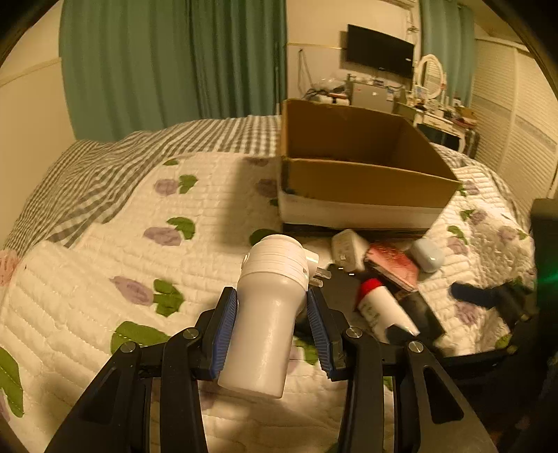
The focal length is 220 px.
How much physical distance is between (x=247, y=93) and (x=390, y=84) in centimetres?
148.2

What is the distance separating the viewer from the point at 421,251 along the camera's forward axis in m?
0.214

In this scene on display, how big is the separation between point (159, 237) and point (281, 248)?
0.171 metres

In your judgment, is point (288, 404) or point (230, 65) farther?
point (230, 65)

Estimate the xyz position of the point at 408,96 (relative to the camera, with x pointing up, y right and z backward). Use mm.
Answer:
(1379, 1334, -1407)

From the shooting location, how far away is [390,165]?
1.155 ft

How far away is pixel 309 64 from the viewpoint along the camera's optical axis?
1531 mm

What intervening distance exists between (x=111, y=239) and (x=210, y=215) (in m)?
0.130

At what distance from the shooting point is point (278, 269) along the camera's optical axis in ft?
0.357

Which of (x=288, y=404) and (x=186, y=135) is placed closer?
(x=288, y=404)

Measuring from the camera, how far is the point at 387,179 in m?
0.177

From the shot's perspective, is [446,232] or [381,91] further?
[381,91]

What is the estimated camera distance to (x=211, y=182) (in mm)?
309

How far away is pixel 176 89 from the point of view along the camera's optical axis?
1350 mm

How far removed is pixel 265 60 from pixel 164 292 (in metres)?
2.273

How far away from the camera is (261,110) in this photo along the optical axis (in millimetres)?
1943

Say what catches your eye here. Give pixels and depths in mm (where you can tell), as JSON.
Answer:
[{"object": "cluttered dressing table", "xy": [436, 111]}, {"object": "open cardboard box", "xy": [362, 181], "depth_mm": 183}, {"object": "flowered white quilt", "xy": [122, 261], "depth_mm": 172}, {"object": "wall screen", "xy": [380, 50]}, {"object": "white plug", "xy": [348, 251], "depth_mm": 213}]

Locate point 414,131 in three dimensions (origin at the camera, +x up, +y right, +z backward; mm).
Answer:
(173, 232, -257)
